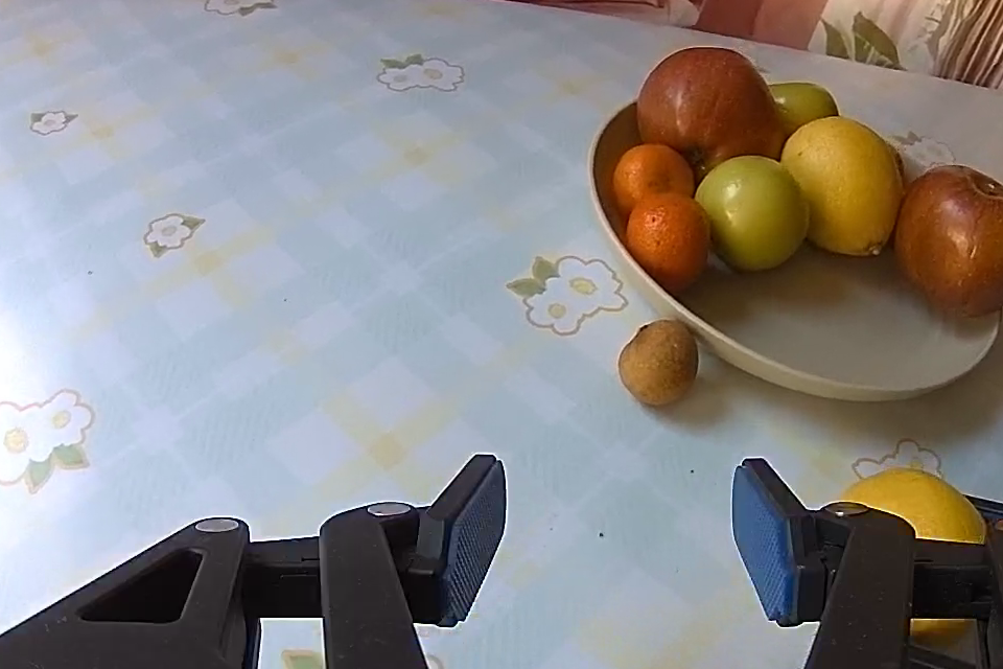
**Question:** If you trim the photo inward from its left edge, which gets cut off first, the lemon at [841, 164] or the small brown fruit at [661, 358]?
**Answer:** The small brown fruit.

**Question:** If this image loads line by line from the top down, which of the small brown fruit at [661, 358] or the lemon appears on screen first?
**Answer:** The lemon.

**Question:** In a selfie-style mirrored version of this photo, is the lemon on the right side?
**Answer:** No.

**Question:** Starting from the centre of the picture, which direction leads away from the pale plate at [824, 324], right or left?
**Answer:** Left.

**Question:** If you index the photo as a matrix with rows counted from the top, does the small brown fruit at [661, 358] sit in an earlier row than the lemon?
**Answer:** No.

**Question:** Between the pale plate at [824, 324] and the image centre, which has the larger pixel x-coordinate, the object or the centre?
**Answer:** The object.

